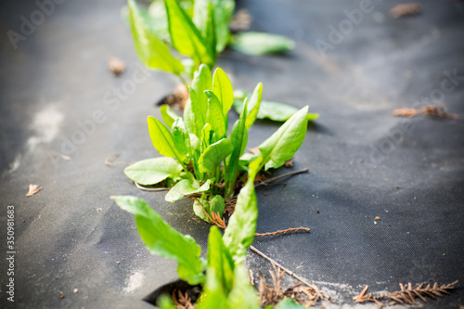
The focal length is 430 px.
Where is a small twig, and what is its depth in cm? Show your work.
Position in the image: (290, 273)
Edges: (250, 246), (329, 299)
Apparent span = sqrt((329 - 250)**2 + (299 - 246)**2) = 95 px
Real span ~ 6.6 cm
Depth = focal length * real span / apparent span = 430 * 6.6 / 95 = 29.9 cm
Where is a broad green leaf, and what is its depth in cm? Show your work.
Position in the image: (243, 218)
Edges: (235, 263), (259, 157)
Apparent span = sqrt((259 - 235)**2 + (263 - 157)**2) = 109 px
Real span ~ 6.9 cm
Depth = focal length * real span / apparent span = 430 * 6.9 / 109 = 27.2 cm
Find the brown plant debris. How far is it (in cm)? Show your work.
Position in the image: (406, 294)
Edges: (354, 300), (454, 288)
Apparent span = sqrt((454 - 354)**2 + (300 - 288)**2) = 101 px
Real span ~ 7.0 cm
Depth = focal length * real span / apparent span = 430 * 7.0 / 101 = 29.8 cm
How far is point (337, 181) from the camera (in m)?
0.388
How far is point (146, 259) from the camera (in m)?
0.310
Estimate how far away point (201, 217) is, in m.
0.331
